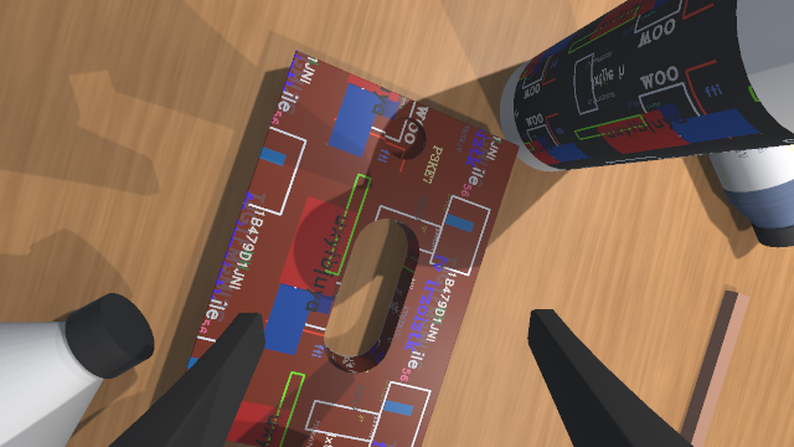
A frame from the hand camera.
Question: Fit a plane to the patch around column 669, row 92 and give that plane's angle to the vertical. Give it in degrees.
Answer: 0°.

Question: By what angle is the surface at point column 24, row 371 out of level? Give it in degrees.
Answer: 35°.

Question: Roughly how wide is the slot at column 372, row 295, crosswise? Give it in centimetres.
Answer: 3 cm.

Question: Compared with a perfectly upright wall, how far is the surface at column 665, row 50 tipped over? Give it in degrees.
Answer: 0°.

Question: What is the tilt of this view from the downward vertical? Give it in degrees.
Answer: 14°.

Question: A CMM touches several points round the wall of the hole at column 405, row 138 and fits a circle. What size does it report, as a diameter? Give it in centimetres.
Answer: 2 cm.

